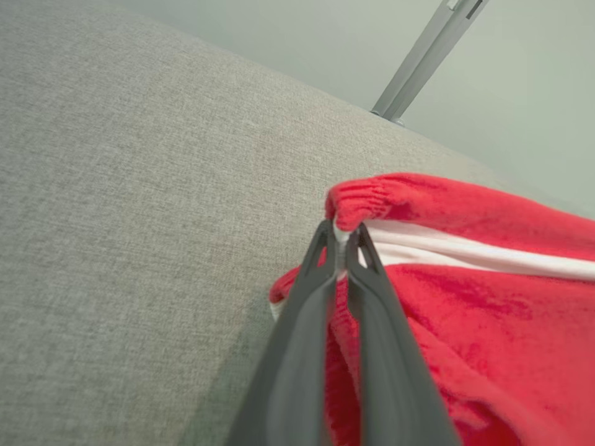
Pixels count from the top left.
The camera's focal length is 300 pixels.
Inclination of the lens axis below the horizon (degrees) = 48 degrees
